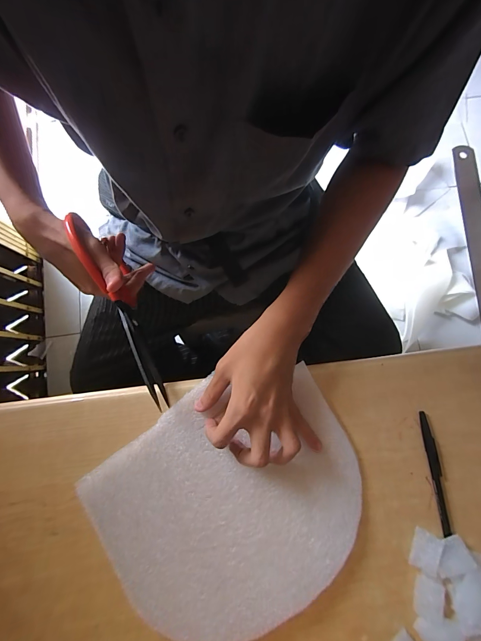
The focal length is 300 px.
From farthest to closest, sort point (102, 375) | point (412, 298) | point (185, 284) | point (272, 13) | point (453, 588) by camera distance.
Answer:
point (412, 298) > point (102, 375) > point (185, 284) > point (453, 588) > point (272, 13)

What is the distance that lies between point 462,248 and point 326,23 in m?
1.209

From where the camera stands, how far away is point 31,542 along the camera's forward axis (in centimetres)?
32.5

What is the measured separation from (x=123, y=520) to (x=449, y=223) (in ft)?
4.696

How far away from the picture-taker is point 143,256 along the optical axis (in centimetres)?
47.6

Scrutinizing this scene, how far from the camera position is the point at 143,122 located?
0.714 ft

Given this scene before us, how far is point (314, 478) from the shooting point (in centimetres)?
32.3

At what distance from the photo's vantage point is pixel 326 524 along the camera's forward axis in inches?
12.36

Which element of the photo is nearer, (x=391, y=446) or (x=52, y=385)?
(x=391, y=446)

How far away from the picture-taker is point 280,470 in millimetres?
328

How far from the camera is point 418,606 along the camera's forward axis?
1.008 feet

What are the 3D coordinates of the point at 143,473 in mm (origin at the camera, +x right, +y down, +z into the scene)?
(-100, 157, 327)

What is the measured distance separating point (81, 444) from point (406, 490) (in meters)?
0.348

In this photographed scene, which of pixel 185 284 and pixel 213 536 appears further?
pixel 185 284

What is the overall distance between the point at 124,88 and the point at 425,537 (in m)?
0.468

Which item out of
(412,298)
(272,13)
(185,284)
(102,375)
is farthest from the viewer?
(412,298)

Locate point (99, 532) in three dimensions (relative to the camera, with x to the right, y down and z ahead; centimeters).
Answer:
(-14.2, 21.1, 32.1)

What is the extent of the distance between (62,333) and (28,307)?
0.140m

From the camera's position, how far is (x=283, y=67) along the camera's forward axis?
196mm

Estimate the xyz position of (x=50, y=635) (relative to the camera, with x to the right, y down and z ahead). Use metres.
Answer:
(-0.181, 0.298, 0.312)

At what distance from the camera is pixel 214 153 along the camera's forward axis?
0.828 ft

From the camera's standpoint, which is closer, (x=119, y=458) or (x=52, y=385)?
(x=119, y=458)

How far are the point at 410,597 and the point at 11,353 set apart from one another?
4.141ft
